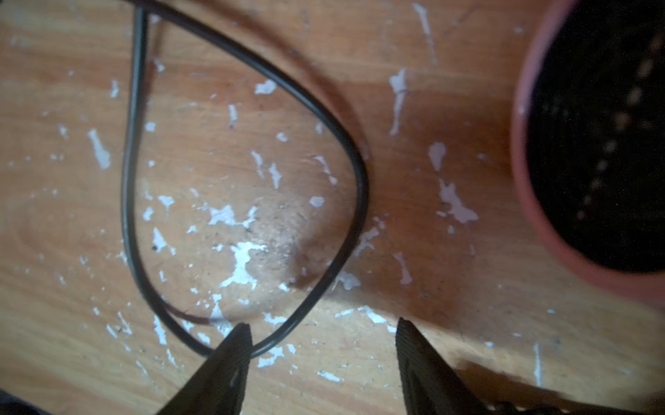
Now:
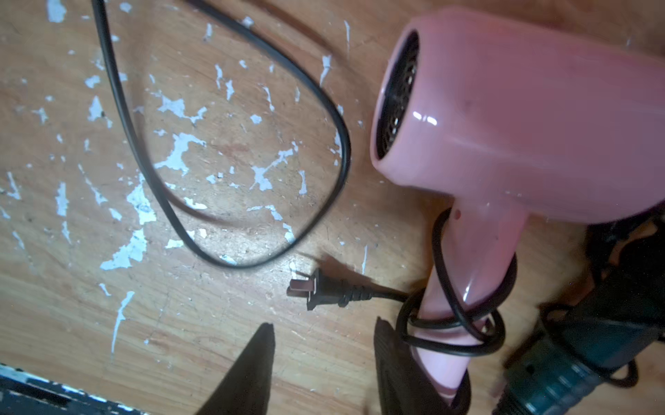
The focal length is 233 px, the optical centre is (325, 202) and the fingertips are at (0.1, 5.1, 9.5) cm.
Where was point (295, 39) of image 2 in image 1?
[341, 72]
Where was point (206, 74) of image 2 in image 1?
[245, 167]
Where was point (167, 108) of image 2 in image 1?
[217, 219]
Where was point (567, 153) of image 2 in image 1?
out of view
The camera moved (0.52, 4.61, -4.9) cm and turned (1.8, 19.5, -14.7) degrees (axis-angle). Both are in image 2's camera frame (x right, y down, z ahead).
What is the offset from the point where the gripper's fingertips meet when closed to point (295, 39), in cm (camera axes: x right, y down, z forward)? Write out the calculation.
Match in image 1: (341, 72)
Lens distortion: small, but non-square pixels can throw off triangulation
Depth ≈ 13.9 cm
Right of the camera ≈ -1.8 cm
Down from the camera ≈ -9.1 cm
From the fingertips = (right, down, depth) - fingertips = (-1.8, -9.1, 13.9) - (0.1, 5.1, 9.5) = (-1.9, -14.2, 4.4) cm
Between the fingers? no
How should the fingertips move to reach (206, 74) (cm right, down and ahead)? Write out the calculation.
Match in image 1: (245, 167)
Lens distortion: small, but non-square pixels can throw off triangulation
Depth ≈ 14.0 cm
Right of the camera ≈ -7.1 cm
Down from the camera ≈ -7.2 cm
From the fingertips = (right, down, depth) - fingertips = (-7.1, -7.2, 14.0) - (0.1, 5.1, 9.5) = (-7.2, -12.3, 4.5) cm
Between the fingers? no
